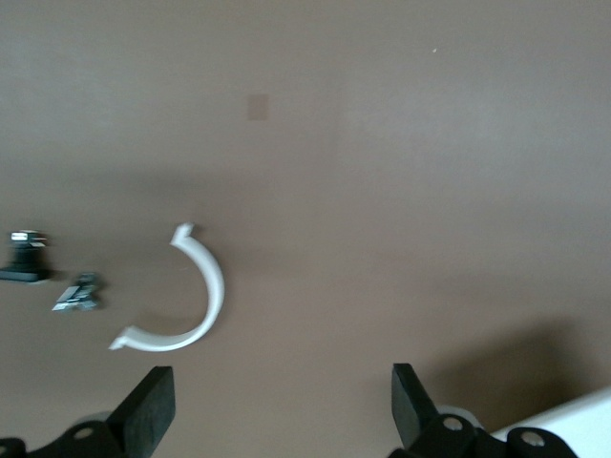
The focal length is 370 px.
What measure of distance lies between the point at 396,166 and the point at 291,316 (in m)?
0.239

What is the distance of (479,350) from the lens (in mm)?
520

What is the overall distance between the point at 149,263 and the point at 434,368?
1.372 ft

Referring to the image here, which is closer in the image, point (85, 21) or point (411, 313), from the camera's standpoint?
point (85, 21)

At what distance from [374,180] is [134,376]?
425mm

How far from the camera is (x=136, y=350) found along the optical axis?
0.505 metres

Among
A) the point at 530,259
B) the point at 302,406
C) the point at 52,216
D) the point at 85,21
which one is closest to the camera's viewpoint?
the point at 85,21

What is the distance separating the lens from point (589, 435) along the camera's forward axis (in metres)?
0.525

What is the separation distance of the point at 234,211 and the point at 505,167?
0.344m

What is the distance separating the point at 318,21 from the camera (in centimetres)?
41.6

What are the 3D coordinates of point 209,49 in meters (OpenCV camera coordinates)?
(-0.113, -0.210, 0.419)

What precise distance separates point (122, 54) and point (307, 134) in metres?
0.229

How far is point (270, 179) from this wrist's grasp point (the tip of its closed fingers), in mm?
321

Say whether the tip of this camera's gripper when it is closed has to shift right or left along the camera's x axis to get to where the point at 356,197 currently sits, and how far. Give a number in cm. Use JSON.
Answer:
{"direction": "right", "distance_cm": 7.1}

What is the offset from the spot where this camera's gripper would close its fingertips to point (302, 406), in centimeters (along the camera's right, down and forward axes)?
(0.1, 19.0, 37.0)

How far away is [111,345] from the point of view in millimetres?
503

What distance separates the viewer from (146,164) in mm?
447

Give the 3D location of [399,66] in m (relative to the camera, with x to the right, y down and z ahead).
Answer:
(0.106, -0.195, 0.429)

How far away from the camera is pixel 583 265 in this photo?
494 millimetres

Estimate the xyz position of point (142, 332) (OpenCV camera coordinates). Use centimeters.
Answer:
(-22.3, 13.4, 49.6)

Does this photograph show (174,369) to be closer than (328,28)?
No

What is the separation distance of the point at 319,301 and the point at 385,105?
0.262m

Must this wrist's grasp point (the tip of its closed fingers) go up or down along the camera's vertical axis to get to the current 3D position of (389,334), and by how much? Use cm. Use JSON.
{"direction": "down", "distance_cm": 7.8}

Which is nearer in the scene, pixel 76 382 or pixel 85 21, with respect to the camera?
pixel 85 21

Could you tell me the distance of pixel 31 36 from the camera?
411mm

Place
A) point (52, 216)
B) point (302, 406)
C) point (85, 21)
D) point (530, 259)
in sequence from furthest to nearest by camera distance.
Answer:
point (302, 406) → point (530, 259) → point (52, 216) → point (85, 21)

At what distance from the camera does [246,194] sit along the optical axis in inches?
18.08
